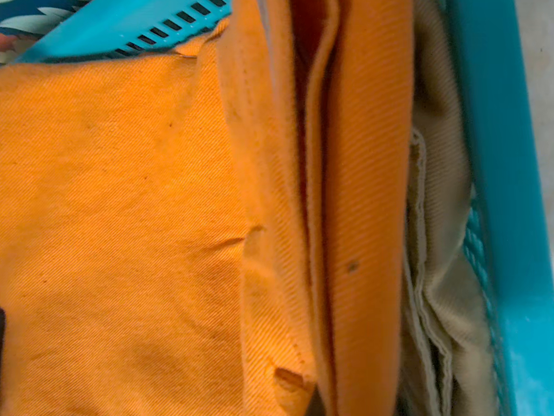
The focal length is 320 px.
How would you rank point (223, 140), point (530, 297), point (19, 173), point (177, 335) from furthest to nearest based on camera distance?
point (19, 173) → point (177, 335) → point (223, 140) → point (530, 297)

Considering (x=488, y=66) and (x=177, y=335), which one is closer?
(x=488, y=66)

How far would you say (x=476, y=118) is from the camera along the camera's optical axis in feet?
0.29

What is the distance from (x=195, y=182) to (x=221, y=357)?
0.286 ft

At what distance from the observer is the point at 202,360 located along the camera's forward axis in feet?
0.59

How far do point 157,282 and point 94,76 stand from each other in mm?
114

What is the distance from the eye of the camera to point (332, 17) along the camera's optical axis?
7.1 cm

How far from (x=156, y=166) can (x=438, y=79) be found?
0.16 metres

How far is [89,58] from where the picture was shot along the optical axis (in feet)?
0.72

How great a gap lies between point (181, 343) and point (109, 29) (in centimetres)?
16.8

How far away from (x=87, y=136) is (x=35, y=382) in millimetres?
145

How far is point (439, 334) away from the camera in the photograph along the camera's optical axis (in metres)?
0.10

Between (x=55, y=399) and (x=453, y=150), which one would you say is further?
(x=55, y=399)

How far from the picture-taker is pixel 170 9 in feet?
0.60

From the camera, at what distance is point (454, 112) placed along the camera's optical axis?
0.09 meters

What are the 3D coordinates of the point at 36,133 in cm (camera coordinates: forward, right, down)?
(21.5, -13.4, -4.0)

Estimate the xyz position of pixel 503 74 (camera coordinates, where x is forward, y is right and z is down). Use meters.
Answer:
(0.085, 0.068, -0.038)

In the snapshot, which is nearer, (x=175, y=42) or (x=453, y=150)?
(x=453, y=150)

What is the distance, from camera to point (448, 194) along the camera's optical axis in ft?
0.32

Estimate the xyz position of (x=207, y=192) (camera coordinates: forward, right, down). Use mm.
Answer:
(183, -35, -8)

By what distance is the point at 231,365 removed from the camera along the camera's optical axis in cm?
16.9

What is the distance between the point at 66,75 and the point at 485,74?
0.22 meters

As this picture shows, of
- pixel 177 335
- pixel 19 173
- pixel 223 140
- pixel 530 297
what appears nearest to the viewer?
pixel 530 297
